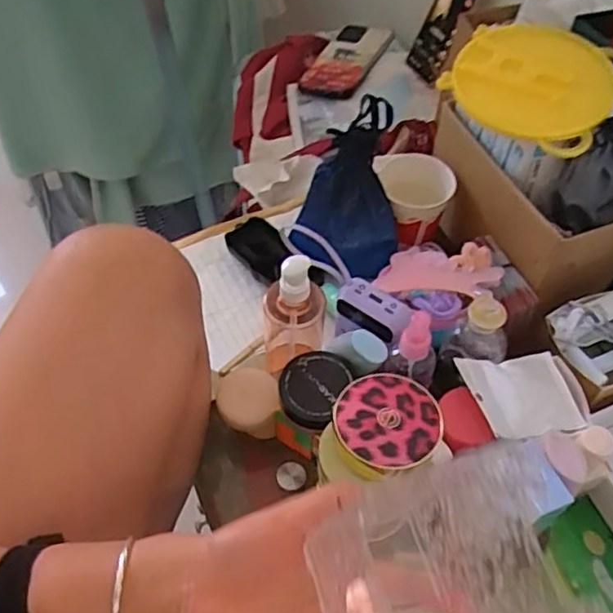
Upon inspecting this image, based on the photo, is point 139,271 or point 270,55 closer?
point 139,271

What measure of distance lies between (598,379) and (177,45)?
2.911ft

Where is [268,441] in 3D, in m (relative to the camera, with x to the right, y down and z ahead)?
(-0.033, 0.119, 0.541)

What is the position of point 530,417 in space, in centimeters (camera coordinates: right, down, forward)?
(16.9, 8.5, 47.2)

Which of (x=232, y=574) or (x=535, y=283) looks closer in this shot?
(x=232, y=574)

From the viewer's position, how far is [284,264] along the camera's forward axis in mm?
457

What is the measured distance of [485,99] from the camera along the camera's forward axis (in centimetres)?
54.8

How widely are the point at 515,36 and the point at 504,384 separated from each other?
316 millimetres

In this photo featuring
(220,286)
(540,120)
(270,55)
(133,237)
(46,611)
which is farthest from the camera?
(270,55)

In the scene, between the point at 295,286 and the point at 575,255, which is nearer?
the point at 295,286

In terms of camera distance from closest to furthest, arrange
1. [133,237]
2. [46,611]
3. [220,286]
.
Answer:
[46,611], [133,237], [220,286]

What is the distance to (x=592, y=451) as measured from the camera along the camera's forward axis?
0.442 m

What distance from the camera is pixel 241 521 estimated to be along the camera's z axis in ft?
1.083

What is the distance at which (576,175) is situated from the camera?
526mm

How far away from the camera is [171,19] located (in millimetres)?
1065

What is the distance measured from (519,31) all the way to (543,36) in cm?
2.5

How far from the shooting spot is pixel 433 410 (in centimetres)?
43.2

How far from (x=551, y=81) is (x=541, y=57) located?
0.031 metres

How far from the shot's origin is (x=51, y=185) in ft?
3.738

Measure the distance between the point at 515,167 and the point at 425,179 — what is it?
4.00 inches

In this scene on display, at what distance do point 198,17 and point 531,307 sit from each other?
31.18 inches

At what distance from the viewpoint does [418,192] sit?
65.0 cm

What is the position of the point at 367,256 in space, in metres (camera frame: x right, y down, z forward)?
(0.058, -0.046, 0.613)
